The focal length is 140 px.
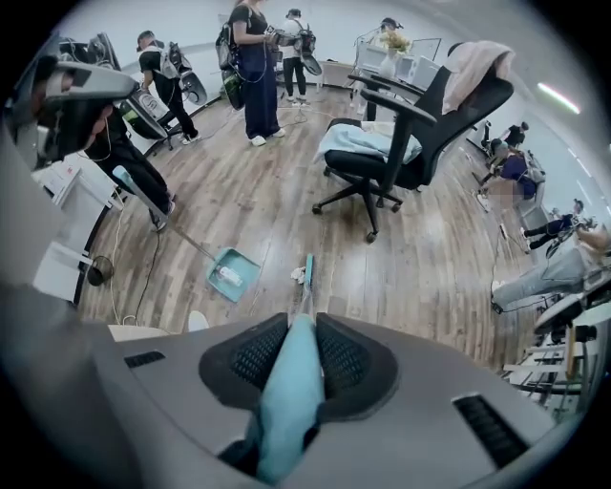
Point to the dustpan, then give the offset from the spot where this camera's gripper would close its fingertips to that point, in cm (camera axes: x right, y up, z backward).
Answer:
(242, 259), offset (-35.4, -4.5, -70.4)

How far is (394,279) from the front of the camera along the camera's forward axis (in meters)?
0.80

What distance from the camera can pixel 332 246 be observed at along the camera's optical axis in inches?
34.43

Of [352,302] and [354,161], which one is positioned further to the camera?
[352,302]

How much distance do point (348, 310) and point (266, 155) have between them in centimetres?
145.7

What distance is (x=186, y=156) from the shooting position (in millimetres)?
1309

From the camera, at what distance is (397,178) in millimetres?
567

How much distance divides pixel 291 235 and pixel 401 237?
2.533 ft

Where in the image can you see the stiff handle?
(286, 392)

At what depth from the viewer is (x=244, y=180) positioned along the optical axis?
1096 mm

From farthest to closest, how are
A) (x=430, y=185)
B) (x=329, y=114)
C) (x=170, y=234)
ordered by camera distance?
(x=329, y=114), (x=430, y=185), (x=170, y=234)

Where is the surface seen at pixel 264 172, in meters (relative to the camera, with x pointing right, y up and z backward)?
(-0.335, 0.601, -1.138)

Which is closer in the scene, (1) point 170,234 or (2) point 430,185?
(1) point 170,234

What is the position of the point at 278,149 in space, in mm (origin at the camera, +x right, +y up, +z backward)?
(-259, 935, -1289)

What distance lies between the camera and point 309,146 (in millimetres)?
1319

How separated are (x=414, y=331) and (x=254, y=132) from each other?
2.17 m

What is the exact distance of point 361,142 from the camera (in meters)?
0.52

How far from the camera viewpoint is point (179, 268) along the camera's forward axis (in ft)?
2.58

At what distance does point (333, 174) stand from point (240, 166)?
0.85 m
